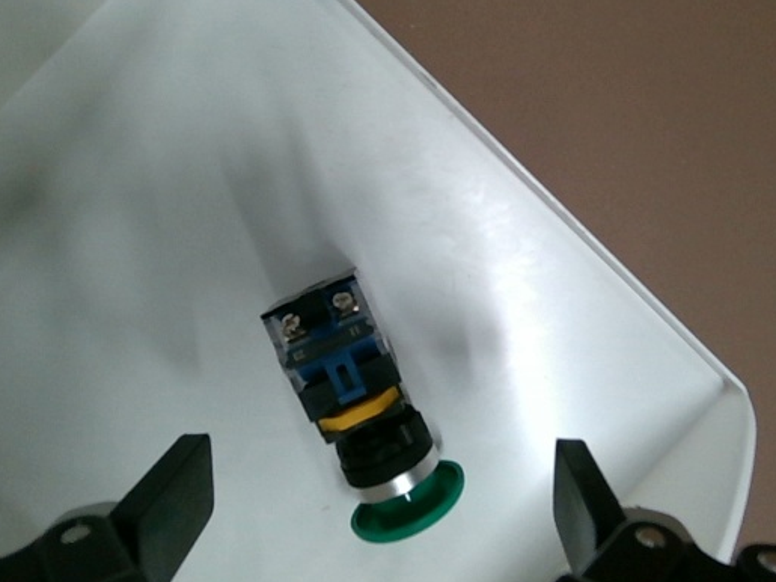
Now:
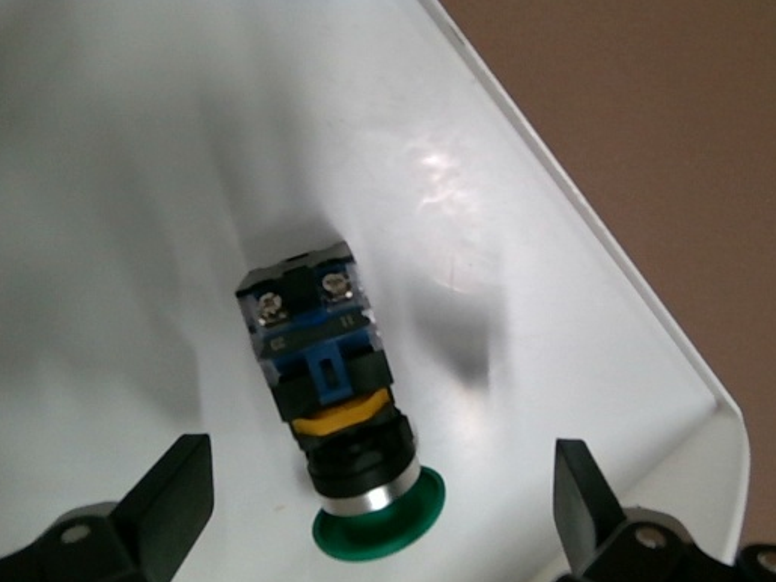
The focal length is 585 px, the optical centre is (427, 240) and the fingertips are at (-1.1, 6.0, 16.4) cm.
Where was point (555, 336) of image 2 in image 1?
[555, 332]
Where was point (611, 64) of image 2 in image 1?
[595, 81]
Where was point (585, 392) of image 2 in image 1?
[591, 383]
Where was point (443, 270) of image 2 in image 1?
[445, 282]
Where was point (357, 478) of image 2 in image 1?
[381, 468]
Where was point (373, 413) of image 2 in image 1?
[385, 407]
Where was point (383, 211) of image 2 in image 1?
[386, 237]
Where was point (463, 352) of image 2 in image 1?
[471, 352]
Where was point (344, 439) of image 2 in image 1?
[364, 434]
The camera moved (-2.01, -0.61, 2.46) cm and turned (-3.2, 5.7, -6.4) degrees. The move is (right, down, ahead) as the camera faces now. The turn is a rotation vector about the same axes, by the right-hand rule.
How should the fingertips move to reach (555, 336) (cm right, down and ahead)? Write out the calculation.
Same point in image 1: (555, 332)
Lens distortion: small
Corrected for the turn = (555, 332) rotated by (3.2, -5.7, 6.4) degrees = (486, 308)
Disparity in x = 486 − 555 = -69 px
Pixels from centre = 486 − 427 = 59 px
Depth = (focal length × move right − pixels from centre × move ahead) ÷ disparity = (585 × (-2.01) − 59 × 2.46) ÷ (-69) = (-1175.85 − 145.14) ÷ (-69) = -1320.99 ÷ (-69) = 19.1 cm
Right of the camera = (x − centre x) × depth ÷ focal length = (555 − 427) × 19.1 ÷ 585 = 4.2 cm
Down from the camera = (y − centre y) × depth ÷ focal length = (336 − 240) × 19.1 ÷ 585 = 3.1 cm
Offset = (right, down, depth) − fingertips = (4.2, 3.1, 19.1) − (-1.1, 6.0, 16.4) = (5.3, -2.9, 2.7) cm
Would closing now pinch that exact spot? no
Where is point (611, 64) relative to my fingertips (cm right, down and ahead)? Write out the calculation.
Same point in image 1: (595, 81)
Lens distortion: small
Corrected for the turn = (595, 81) rotated by (3.2, -5.7, 6.4) degrees = (554, 66)
Disparity in x = 554 − 611 = -57 px
Pixels from centre = 554 − 427 = 127 px
Depth = (focal length × move right − pixels from centre × move ahead) ÷ disparity = (585 × (-2.01) − 127 × 2.46) ÷ (-57) = (-1175.85 − 312.42) ÷ (-57) = -1488.27 ÷ (-57) = 26.1 cm
Right of the camera = (x − centre x) × depth ÷ focal length = (611 − 427) × 26.1 ÷ 585 = 8.2 cm
Down from the camera = (y − centre y) × depth ÷ focal length = (64 − 240) × 26.1 ÷ 585 = -7.9 cm
Offset = (right, down, depth) − fingertips = (8.2, -7.9, 26.1) − (-1.1, 6.0, 16.4) = (9.3, -13.9, 9.7) cm
Would closing now pinch that exact spot? no
